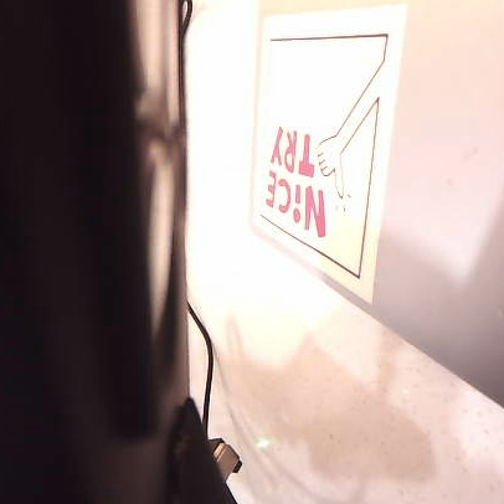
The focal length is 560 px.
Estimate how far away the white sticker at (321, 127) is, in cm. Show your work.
Physical size ≈ 9.1 cm
Opposite edges: (306, 261), (335, 12)
Size in pixels = √((335 − 306)² + (261 − 12)²) = 251 px
Depth = focal length × physical size ÷ size in pixels = 560 × 9.1 ÷ 251 = 20.3 cm
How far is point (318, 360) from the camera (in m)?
0.258
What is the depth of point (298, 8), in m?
0.211
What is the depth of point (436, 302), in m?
0.153
